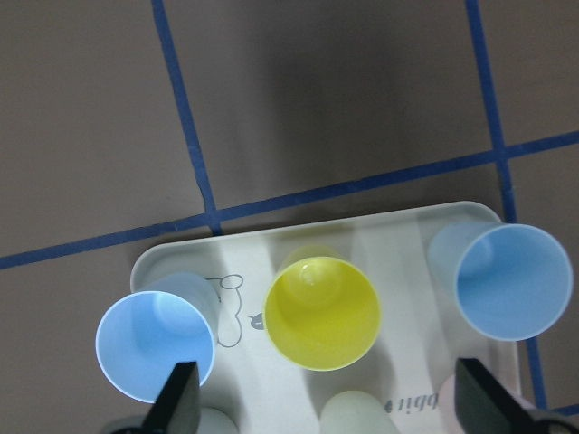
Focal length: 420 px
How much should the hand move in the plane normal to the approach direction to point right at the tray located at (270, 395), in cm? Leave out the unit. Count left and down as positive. [3.3, 11.7]
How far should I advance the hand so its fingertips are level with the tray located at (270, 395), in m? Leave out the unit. 0.188
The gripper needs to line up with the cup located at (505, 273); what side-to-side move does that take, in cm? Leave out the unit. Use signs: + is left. -14.5
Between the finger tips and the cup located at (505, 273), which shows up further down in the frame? the finger tips
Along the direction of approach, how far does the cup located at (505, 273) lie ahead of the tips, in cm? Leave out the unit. 15.4
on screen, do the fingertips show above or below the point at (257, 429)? above
